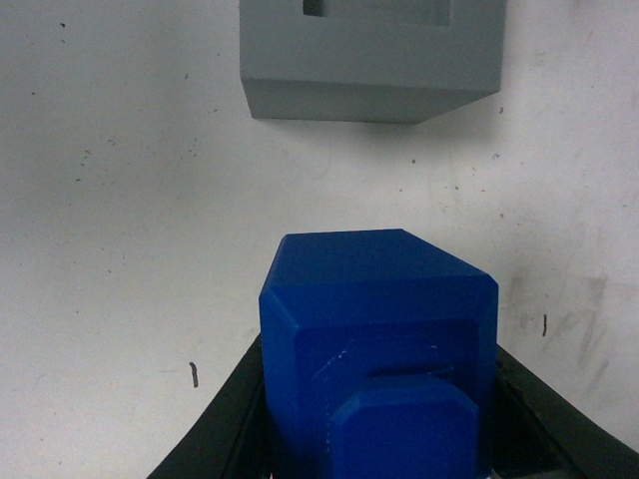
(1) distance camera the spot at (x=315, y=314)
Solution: About 70mm.
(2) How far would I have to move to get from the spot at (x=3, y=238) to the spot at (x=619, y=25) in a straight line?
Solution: Approximately 357mm.
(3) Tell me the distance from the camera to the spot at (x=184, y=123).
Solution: The camera is 203mm from the spot at (x=184, y=123).
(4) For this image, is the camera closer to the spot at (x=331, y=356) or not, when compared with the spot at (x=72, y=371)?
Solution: Yes
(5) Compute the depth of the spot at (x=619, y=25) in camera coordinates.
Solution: Around 229mm.
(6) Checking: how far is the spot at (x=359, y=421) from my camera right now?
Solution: About 63mm from the camera.
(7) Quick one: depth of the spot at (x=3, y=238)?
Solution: Maybe 198mm.
